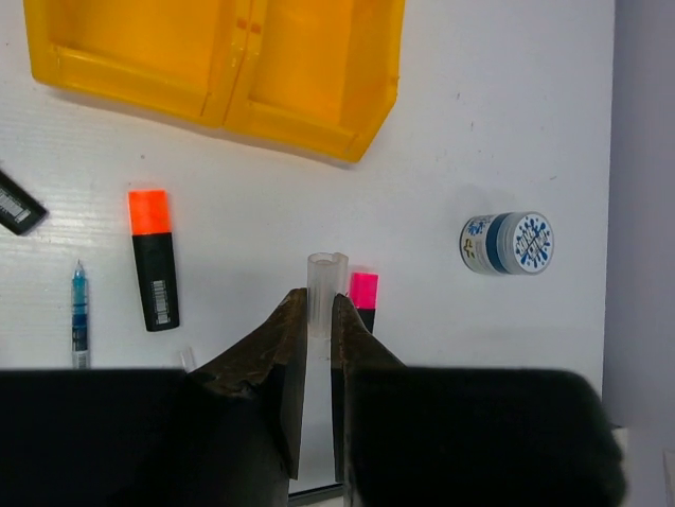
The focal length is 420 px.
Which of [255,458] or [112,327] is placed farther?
[112,327]

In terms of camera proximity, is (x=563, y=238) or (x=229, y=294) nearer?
(x=229, y=294)

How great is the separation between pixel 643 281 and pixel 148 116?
2.121ft

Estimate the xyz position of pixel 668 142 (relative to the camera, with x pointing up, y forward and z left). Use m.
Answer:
(0.151, 0.563, -0.450)

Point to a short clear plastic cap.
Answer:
(327, 278)

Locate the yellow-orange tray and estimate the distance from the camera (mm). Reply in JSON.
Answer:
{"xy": [316, 125], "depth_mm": 332}

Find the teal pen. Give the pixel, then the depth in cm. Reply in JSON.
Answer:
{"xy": [80, 314], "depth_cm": 28.9}

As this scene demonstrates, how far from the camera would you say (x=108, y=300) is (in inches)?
11.89

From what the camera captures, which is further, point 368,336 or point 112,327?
point 112,327

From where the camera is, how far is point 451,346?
45.2 centimetres

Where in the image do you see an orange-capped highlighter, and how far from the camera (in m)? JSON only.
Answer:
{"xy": [153, 260], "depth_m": 0.303}

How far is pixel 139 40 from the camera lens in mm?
311

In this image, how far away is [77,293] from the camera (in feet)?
0.948

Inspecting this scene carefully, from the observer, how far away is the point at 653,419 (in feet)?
1.835

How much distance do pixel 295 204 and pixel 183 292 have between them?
0.393 ft

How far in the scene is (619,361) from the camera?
1.963 ft

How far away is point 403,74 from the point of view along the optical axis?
1.398 ft

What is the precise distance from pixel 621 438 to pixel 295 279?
13.54 inches

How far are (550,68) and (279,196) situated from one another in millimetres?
413

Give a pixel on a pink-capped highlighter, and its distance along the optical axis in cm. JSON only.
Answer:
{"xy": [363, 286], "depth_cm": 38.5}

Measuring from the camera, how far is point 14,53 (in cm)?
27.8

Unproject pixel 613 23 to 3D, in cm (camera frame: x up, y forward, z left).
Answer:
(33.1, 59.8, -39.8)
